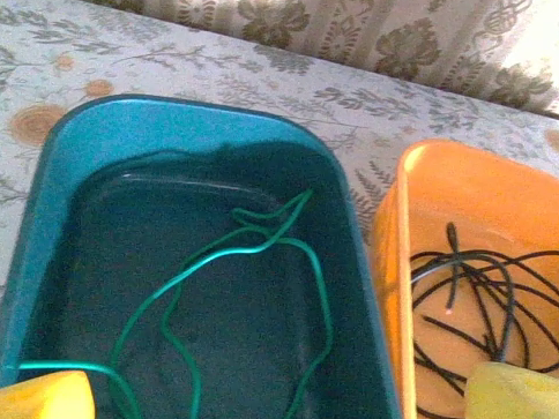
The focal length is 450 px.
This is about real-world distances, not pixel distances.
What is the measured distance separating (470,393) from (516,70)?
0.482m

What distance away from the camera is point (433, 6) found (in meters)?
0.426

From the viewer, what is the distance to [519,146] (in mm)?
462

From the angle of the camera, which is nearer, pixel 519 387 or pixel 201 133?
pixel 519 387

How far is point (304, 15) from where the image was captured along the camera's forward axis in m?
0.431

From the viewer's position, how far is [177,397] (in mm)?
228

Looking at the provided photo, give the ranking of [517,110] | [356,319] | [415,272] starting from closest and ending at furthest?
[356,319] < [415,272] < [517,110]

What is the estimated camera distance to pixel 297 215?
0.301m

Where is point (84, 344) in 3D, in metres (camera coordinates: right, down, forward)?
(-0.101, 0.070, 0.229)

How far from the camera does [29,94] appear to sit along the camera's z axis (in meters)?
0.320

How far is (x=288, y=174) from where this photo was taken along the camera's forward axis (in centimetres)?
29.8

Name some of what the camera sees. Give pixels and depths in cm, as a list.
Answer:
- teal bin [46,203]: 21.0 cm

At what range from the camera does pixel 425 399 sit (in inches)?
10.50

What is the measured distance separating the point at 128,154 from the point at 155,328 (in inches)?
4.26

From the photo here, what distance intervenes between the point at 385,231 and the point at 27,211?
0.204m

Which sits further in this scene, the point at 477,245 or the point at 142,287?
the point at 477,245

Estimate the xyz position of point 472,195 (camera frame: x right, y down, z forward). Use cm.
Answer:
(14.6, -1.0, 34.3)

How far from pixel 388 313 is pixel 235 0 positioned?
0.318 m
